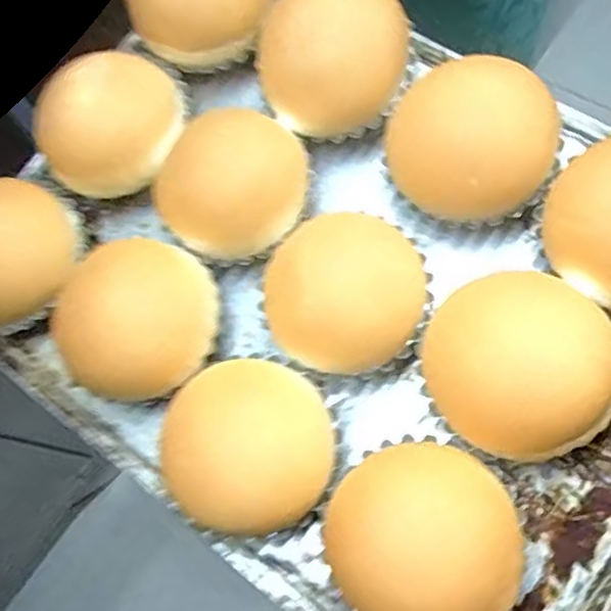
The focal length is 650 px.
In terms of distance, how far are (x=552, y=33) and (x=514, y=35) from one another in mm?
216

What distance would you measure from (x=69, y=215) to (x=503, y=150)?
26.8cm

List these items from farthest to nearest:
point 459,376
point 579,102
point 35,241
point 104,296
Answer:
point 579,102 → point 35,241 → point 104,296 → point 459,376

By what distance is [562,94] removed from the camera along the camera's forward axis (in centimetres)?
138.4

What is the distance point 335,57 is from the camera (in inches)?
14.55

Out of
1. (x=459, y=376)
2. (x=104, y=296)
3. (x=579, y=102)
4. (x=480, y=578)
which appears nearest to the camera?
(x=480, y=578)

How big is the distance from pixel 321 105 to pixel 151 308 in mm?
153

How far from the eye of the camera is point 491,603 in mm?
288

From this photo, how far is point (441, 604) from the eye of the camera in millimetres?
287

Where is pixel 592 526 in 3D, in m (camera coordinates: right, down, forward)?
(0.148, 0.114, 0.335)

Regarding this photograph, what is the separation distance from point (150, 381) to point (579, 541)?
0.244m

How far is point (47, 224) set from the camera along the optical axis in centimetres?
41.0

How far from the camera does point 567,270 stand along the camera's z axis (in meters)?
0.339

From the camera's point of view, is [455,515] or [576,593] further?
[576,593]

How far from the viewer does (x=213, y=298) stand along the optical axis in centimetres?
38.1

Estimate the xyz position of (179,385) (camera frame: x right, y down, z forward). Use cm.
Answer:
(-7.2, 4.6, 37.0)

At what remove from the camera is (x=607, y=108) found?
1374 mm

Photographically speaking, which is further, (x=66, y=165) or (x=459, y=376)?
(x=66, y=165)

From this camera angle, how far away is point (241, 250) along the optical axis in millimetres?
383

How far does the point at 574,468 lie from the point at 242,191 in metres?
0.235

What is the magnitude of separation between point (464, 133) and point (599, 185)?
73 millimetres

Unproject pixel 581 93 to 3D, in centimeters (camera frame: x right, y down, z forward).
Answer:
(58.7, -45.1, 138.2)

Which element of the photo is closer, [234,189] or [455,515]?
[455,515]
